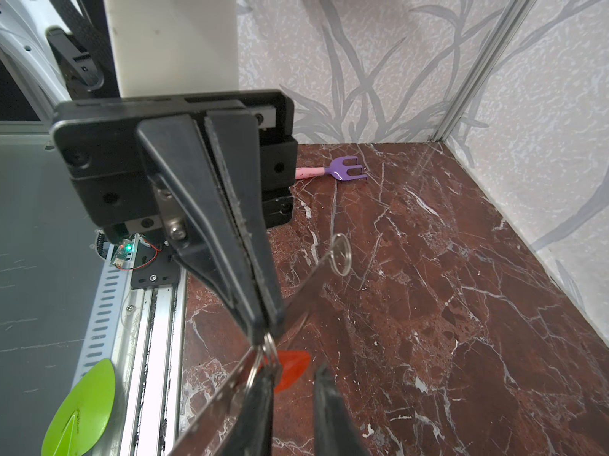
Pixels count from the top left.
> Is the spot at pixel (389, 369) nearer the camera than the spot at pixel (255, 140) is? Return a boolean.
False
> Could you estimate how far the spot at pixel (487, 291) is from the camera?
505 mm.
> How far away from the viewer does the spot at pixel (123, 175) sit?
104 mm.
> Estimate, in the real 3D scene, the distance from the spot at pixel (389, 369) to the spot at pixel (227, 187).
401 mm.
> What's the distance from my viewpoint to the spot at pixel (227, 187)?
89 mm.
